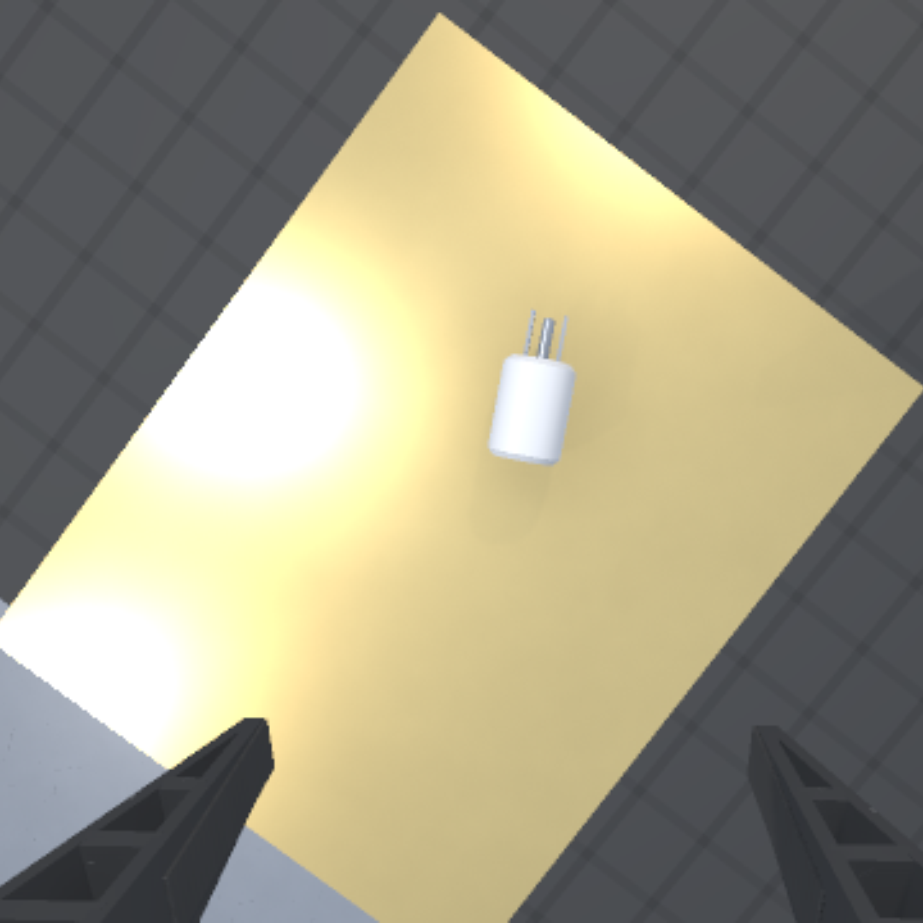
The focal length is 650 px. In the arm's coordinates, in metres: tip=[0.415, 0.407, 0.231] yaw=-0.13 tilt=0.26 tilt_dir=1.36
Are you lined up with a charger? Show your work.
Charger: at (534, 401)
Where the gripper would land: (525, 585)
Gap right in the picture ≈ 0.004 m
Gap up in the picture ≈ 0.077 m
Picture right, in the arm's axes = (cos(yaw), sin(yaw)) = (cos(-0.13), sin(-0.13)) = (0.992, -0.130)
Picture up, in the arm's axes = (-sin(yaw), cos(yaw)) = (0.130, 0.992)
Move = gap right · picture right + gap up · picture up = 0.004 · (0.992, -0.130) + 0.077 · (0.130, 0.992) = (0.014, 0.076) m
Goal = tip + move = (0.415, 0.407) + (0.014, 0.076) = (0.429, 0.483) m
Length of the move = √(0.014² + 0.076²) = 0.077 m
Lined up (within 0.02 m)? 0.077 ≥ 0.02, so no
